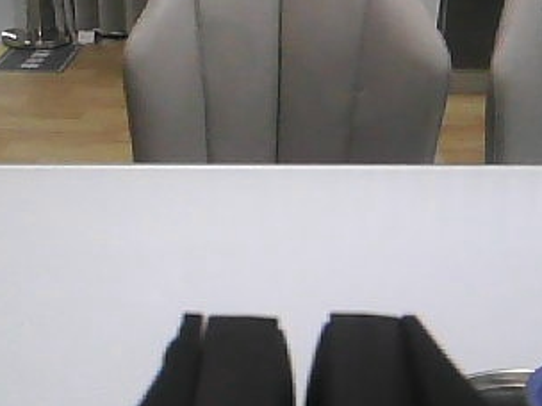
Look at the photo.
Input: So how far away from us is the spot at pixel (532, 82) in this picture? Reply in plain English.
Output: It's roughly 1.27 meters from the lens.
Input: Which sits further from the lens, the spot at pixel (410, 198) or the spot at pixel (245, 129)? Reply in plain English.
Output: Looks like the spot at pixel (245, 129).
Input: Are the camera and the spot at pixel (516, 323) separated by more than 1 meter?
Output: no
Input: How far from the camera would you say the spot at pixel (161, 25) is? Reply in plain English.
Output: About 1.27 meters.
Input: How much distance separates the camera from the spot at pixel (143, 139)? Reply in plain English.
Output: Depth: 1.30 meters.
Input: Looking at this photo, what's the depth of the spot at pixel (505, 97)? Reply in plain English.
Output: Roughly 1.24 meters.
